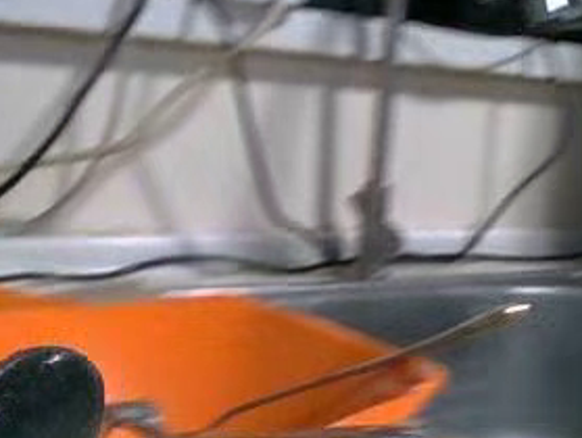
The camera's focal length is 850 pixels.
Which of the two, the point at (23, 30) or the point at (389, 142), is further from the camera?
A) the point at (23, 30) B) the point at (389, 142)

B

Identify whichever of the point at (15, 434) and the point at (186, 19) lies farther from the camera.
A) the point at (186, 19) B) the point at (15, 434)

A

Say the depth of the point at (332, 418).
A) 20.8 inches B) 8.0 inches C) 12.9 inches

C

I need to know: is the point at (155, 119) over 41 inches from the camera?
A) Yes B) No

B

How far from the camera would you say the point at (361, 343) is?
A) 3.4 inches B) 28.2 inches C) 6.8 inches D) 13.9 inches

D

